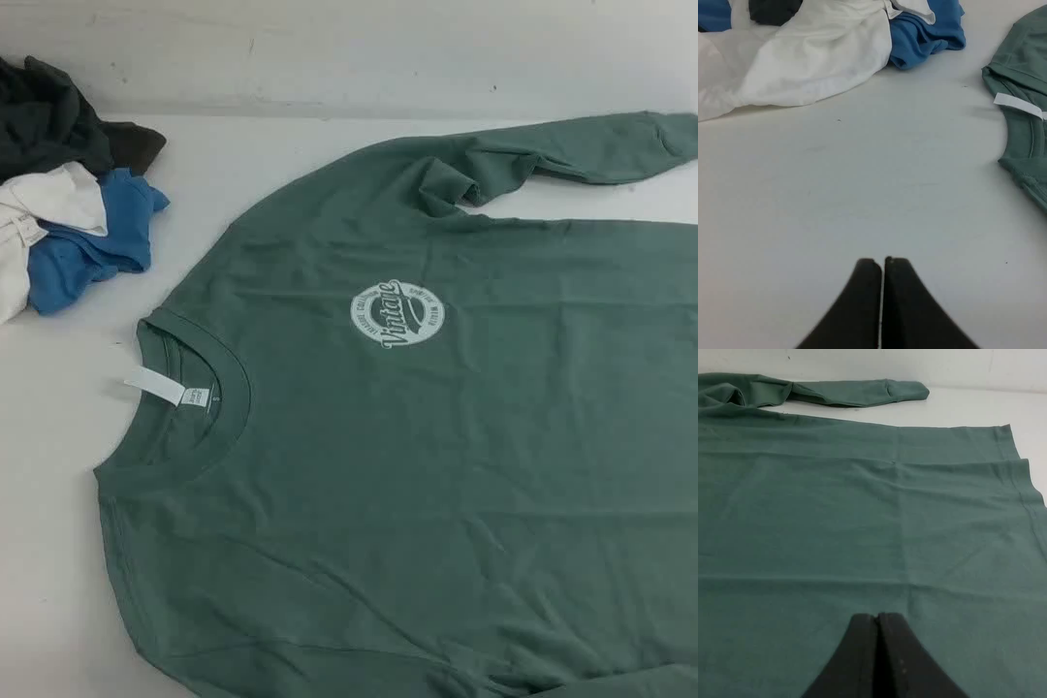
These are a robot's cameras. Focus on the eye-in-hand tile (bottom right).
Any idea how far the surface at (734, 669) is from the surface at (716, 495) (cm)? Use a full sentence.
The straight-line distance between the surface at (734, 669) and the surface at (716, 495) is 21.9 cm.
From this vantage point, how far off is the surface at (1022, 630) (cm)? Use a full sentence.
The depth of the surface at (1022, 630) is 31.6 cm.
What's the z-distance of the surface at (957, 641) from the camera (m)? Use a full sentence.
The surface at (957, 641) sits 0.304 m from the camera.
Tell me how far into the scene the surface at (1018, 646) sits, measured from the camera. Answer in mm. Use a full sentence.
The range from the camera to the surface at (1018, 646) is 304 mm.
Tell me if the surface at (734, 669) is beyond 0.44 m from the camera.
no
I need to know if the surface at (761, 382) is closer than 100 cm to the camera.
yes
